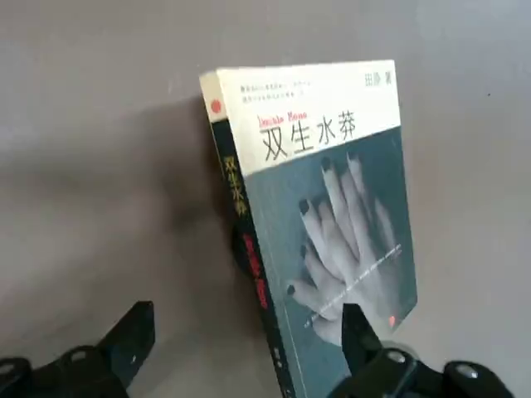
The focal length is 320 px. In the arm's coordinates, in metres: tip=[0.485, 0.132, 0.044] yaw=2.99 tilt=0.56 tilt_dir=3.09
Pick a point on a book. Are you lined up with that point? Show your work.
Book: pixel (309, 140)
Spot straight below the gripper: (214, 282)
Gap right in the image ≈ 0.048 m
Gap up in the image ≈ 0.084 m
Image right, in the arm's axes = (cos(yaw), sin(yaw)) = (cos(2.99), sin(2.99)) = (-0.989, 0.151)
Image up, in the arm's axes = (-sin(yaw), cos(yaw)) = (-0.151, -0.989)
Move = gap right * image right + gap up * image up = 0.048 * (-0.989, 0.151) + 0.084 * (-0.151, -0.989) = (-0.060, -0.076) m
Target = tip + move = (0.485, 0.132) + (-0.060, -0.076) = (0.425, 0.056) m
Length of the move = sqrt((-0.060)^2 + (-0.076)^2) = 0.097 m
Lined up (within 0.02 m)? 0.097 >= 0.02, so no
